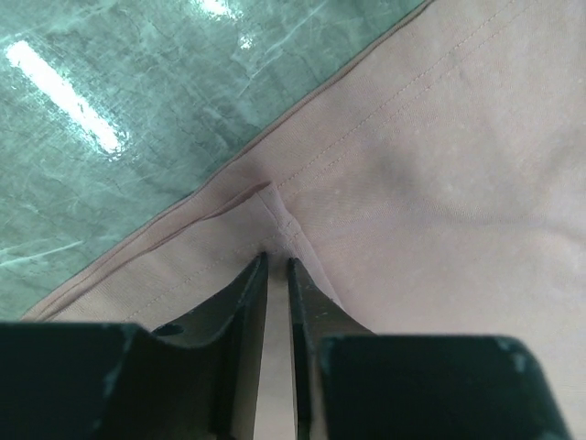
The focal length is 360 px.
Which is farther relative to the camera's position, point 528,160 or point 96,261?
point 528,160

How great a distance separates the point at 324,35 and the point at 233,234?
86mm

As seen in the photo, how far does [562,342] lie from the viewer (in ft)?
0.81

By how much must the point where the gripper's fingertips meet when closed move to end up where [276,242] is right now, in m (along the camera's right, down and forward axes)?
(-0.001, -0.009, 0.012)

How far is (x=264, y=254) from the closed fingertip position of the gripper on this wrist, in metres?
0.008

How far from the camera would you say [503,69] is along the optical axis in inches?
5.98

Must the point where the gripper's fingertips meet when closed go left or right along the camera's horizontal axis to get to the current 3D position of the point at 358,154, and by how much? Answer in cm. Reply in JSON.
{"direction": "right", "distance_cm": 3.4}

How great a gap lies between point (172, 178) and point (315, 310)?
8.1 centimetres

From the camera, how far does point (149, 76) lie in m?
0.12

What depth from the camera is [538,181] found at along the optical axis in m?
0.18

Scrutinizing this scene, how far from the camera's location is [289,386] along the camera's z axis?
201mm

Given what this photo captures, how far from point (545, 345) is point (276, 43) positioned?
0.857ft

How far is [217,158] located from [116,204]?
4.3 centimetres

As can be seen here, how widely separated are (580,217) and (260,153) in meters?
0.19

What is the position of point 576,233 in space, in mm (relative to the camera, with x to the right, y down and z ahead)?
(165, 6, 205)

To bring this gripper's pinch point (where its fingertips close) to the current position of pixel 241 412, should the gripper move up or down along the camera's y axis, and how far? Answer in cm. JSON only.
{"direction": "down", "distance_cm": 2.8}

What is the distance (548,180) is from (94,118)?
210 millimetres

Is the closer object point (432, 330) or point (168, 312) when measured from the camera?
point (168, 312)

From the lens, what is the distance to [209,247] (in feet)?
0.51

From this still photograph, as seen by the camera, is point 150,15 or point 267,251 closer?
point 150,15

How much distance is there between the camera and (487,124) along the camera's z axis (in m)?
0.16

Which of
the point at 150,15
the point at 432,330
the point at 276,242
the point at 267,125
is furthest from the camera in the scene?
the point at 432,330

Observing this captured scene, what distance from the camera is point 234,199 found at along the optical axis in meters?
0.15

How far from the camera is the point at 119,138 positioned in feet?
0.42

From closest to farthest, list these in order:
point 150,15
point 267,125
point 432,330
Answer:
1. point 150,15
2. point 267,125
3. point 432,330

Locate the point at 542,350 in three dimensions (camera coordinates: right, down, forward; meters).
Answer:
(0.175, 0.089, 0.247)

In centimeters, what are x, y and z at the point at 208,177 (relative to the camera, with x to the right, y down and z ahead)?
(-3.3, -1.8, 14.2)
